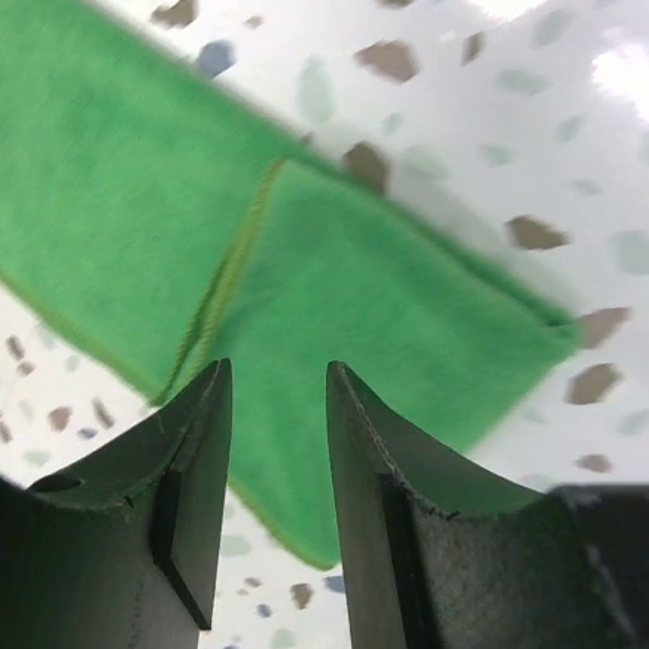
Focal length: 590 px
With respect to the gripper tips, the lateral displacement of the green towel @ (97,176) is 7.9 centimeters left.
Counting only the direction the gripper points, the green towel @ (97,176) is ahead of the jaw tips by 12.2 centimeters.
